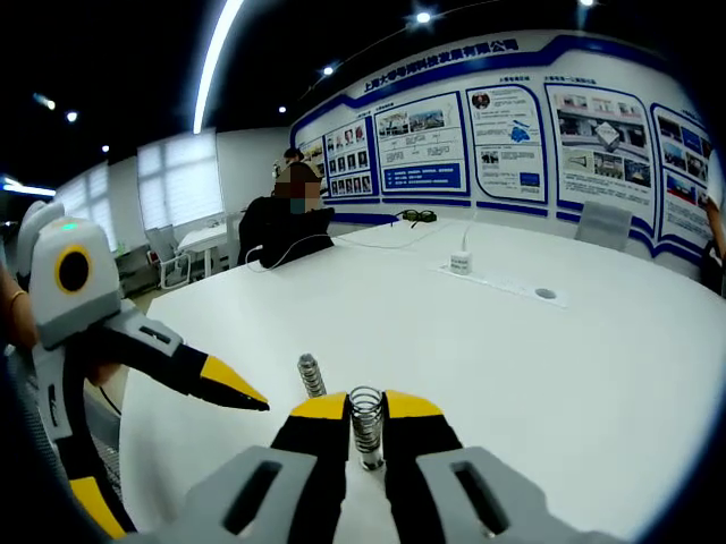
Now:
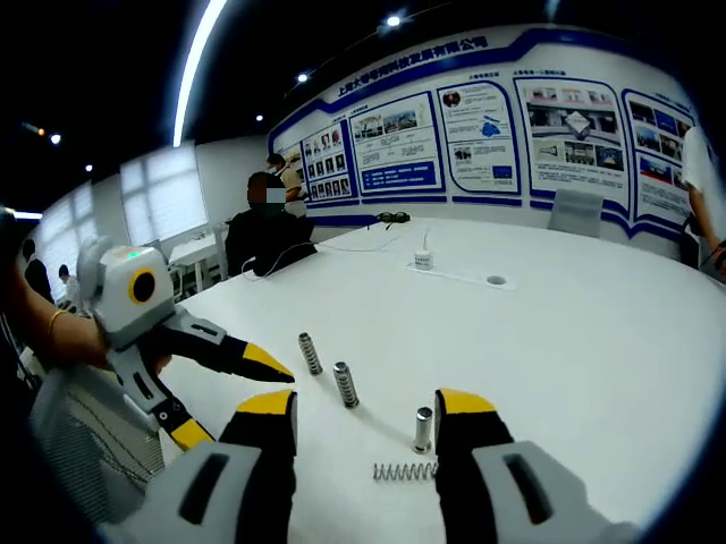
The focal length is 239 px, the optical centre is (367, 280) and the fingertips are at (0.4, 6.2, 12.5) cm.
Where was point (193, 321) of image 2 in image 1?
[143, 323]
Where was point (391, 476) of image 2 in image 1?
out of view
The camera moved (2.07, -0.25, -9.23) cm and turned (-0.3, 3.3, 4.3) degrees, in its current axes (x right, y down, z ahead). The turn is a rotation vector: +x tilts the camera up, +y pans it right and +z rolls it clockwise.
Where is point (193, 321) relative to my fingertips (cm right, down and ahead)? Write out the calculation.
Same point in image 1: (143, 323)
Lens distortion: too large to triangulate
Estimated depth ≈ 17.0 cm
Right of the camera ≈ -15.5 cm
Down from the camera ≈ 3.7 cm
Offset = (right, down, depth) − fingertips = (-15.5, 3.7, 17.0) − (0.4, 6.2, 12.5) = (-15.9, -2.5, 4.5) cm
Between the fingers? no
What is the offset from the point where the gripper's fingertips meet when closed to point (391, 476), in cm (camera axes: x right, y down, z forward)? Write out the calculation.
Same point in image 1: out of view, so can't triangulate
Estimated depth ≈ 14.5 cm
Right of the camera ≈ 2.0 cm
Down from the camera ≈ 16.0 cm
Offset = (right, down, depth) − fingertips = (2.0, 16.0, 14.5) − (0.4, 6.2, 12.5) = (1.6, 9.8, 2.0) cm
Between the fingers? no
